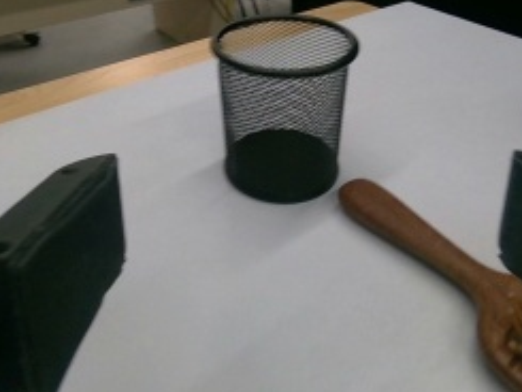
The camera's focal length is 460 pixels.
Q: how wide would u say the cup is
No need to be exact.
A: Looks like 7 centimetres.
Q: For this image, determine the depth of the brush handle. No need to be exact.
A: Approximately 28 centimetres.
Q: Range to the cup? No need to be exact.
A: 31 centimetres.
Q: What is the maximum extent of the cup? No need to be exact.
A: It measures roughly 12 centimetres.
